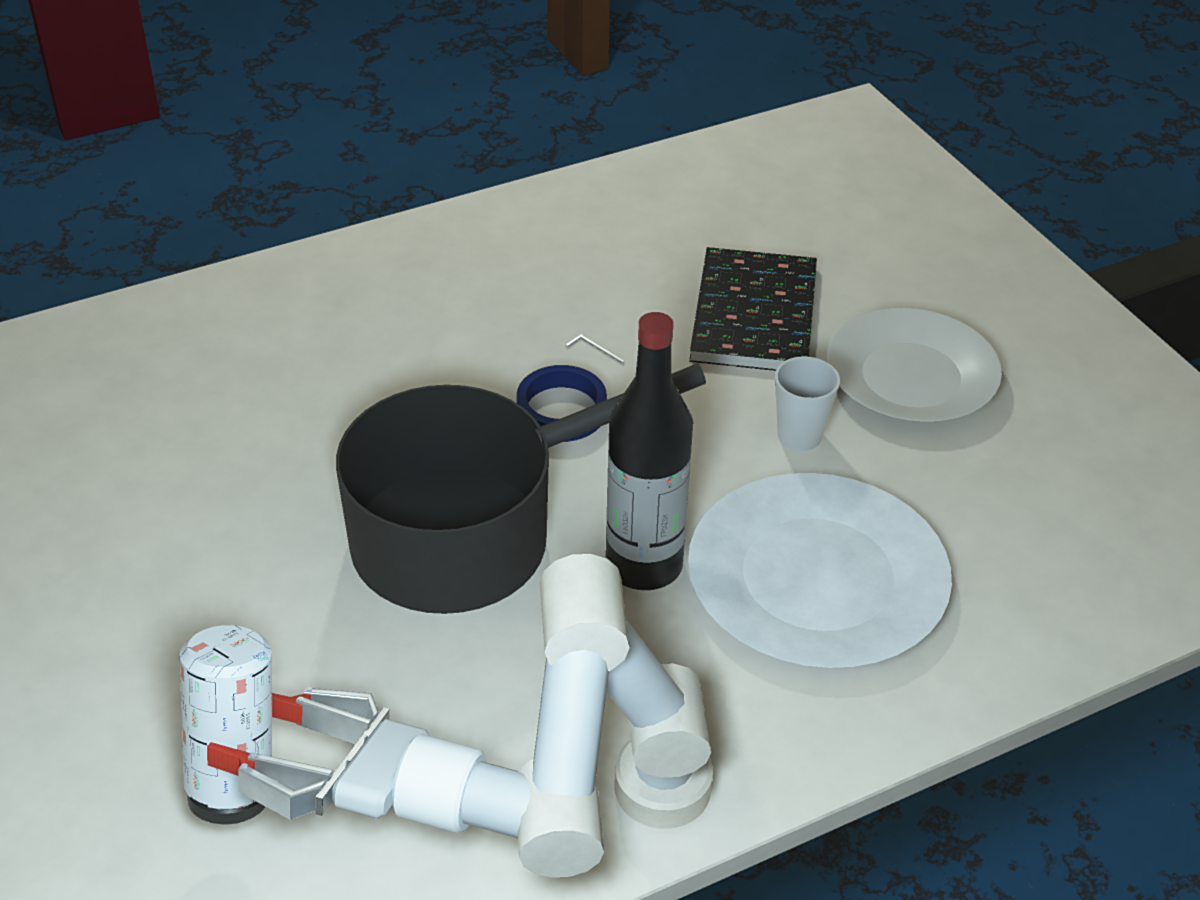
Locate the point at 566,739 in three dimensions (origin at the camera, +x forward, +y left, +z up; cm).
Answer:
(127.4, 2.5, -21.7)

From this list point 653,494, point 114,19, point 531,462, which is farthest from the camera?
point 114,19

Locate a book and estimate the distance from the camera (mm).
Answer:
(753, 309), 1919 mm

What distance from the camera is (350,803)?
4.226 feet

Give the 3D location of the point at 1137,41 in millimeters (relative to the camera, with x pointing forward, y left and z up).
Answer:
(3601, -1138, 865)

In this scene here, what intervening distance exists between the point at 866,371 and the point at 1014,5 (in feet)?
6.986

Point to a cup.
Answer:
(804, 401)

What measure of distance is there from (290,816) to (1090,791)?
1.297 metres

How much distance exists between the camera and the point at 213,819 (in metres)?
1.364

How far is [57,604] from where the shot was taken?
5.282 feet

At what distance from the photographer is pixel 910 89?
3451mm

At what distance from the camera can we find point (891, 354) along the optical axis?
1.885 meters

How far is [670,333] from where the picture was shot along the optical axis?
1450 millimetres

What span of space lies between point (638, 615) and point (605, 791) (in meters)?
0.202

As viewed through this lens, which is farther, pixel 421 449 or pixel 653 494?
pixel 421 449

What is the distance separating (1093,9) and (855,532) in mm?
2405

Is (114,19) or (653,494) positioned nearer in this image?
(653,494)

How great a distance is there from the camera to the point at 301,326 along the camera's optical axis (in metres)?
1.911

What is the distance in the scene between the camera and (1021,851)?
2155mm
